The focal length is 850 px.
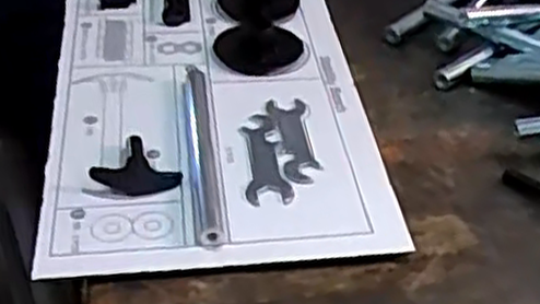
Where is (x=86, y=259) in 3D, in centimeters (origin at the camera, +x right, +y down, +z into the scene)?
(-10.7, 6.3, 50.5)

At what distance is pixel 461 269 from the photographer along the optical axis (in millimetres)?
517

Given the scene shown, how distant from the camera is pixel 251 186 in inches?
22.03

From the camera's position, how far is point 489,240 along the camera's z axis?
1.758 ft

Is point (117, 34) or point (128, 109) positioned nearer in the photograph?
point (128, 109)

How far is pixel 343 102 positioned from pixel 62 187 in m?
0.23

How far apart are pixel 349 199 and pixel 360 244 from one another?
38 mm

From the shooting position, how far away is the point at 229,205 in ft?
1.80

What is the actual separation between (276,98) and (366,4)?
0.27 metres

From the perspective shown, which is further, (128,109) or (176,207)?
(128,109)

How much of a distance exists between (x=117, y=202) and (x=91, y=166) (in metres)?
0.04

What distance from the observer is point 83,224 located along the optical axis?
526 millimetres

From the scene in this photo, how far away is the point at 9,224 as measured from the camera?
1.02 m

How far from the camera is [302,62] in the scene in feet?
2.24

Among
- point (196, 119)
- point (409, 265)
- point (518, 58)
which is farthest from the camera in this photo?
point (518, 58)

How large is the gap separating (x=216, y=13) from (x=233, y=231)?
0.27m

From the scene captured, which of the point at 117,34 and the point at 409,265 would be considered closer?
the point at 409,265

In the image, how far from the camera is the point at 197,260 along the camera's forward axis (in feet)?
1.68

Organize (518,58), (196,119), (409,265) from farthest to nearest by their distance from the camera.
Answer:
(518,58) → (196,119) → (409,265)

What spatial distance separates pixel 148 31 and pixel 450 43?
0.26 meters

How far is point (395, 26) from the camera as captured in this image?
0.73m

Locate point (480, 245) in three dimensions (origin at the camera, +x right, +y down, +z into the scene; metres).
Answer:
(0.131, 0.058, 0.530)

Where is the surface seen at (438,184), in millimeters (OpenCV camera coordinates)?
(114, 22, 573)
